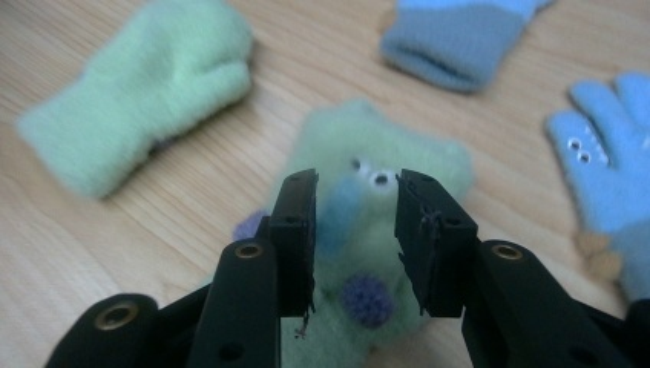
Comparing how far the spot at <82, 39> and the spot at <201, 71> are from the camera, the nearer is the spot at <201, 71>.
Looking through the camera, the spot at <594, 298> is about 12.2 centimetres away.
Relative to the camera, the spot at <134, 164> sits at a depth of 13.9 centimetres.
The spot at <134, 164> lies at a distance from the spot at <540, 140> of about 18.2 centimetres.
